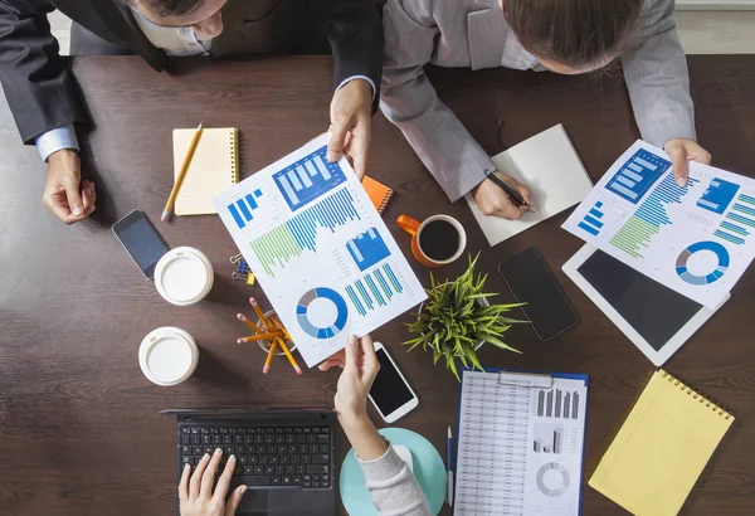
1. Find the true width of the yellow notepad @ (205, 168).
0.4 feet
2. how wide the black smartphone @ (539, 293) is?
0.2 feet
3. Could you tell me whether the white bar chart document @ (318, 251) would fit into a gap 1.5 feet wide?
yes
